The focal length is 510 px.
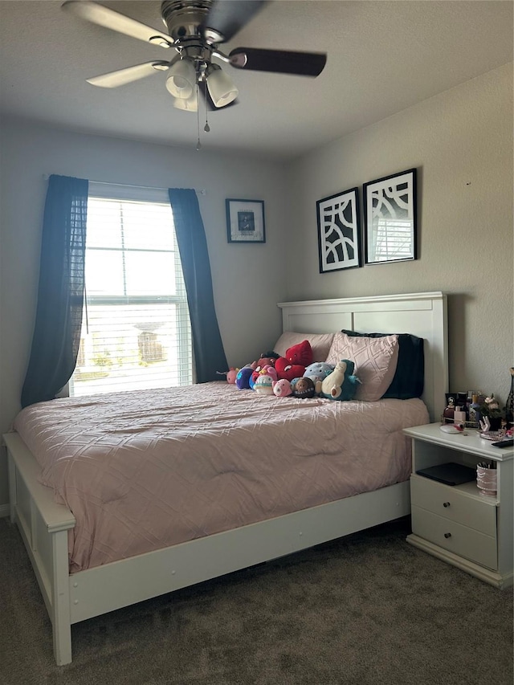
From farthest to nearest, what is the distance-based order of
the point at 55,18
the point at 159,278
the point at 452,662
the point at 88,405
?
1. the point at 159,278
2. the point at 88,405
3. the point at 55,18
4. the point at 452,662

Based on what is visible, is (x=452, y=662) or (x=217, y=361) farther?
(x=217, y=361)

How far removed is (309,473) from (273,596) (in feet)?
1.75

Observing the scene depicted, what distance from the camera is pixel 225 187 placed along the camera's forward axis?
4035 mm

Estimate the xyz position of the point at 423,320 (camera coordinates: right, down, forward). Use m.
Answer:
(0.98, -0.13, 3.00)

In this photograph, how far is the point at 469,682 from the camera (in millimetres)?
1615

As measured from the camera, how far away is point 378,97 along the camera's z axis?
299 centimetres

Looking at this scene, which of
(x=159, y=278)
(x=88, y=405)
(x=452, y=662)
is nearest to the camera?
(x=452, y=662)

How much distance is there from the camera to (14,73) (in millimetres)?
2562

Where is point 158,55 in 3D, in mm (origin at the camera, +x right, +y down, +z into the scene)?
(-467, -1366, 2436)

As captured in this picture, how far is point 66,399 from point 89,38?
199 centimetres

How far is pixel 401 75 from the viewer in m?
2.71

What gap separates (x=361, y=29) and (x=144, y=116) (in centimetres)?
149

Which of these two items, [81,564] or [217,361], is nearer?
[81,564]

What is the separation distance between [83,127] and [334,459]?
103 inches

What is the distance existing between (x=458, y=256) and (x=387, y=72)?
105cm

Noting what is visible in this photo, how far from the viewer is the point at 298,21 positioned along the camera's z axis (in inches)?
85.8

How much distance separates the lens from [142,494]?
1.93 meters

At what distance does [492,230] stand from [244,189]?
81.0 inches

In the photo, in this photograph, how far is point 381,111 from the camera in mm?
3197

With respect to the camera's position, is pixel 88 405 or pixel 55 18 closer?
pixel 55 18

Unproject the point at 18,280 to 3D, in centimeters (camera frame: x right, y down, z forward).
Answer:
(-151, -39, 326)

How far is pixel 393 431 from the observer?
2.68 metres
